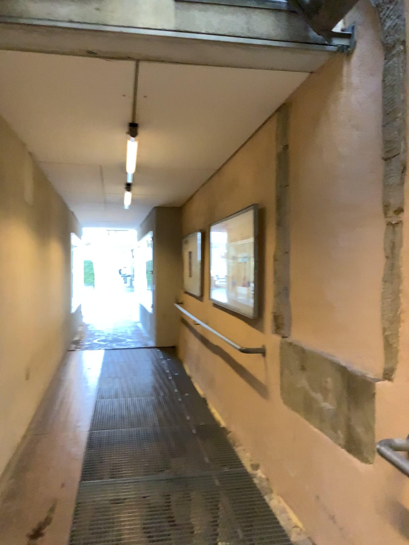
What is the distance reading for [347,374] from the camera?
216 cm

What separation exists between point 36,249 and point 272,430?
279 centimetres

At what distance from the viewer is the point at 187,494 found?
2.98m

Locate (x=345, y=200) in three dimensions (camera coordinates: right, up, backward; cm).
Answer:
(70, 35, -227)

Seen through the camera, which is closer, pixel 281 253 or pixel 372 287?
pixel 372 287

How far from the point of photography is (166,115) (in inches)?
126

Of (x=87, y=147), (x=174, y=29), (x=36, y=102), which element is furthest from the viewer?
(x=87, y=147)

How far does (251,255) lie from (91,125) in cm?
157

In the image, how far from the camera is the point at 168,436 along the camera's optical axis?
3973 millimetres

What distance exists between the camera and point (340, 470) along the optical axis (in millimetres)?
2178

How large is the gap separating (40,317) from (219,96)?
3033 millimetres

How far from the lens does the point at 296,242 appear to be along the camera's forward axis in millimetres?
2934

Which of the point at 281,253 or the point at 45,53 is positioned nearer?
the point at 45,53

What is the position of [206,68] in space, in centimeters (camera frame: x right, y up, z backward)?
(1, 109, -244)

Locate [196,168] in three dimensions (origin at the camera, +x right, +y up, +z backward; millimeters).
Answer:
(-101, 1106, -4906)

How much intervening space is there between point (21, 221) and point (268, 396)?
98.0 inches

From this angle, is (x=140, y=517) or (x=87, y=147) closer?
(x=140, y=517)

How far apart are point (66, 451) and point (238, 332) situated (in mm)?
1712

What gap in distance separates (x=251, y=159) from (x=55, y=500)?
289cm

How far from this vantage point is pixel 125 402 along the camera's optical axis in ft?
16.1

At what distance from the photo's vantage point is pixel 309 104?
2.71 metres

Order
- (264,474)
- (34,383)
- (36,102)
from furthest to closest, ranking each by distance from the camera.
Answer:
(34,383) → (264,474) → (36,102)

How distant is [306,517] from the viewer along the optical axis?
2.57 m
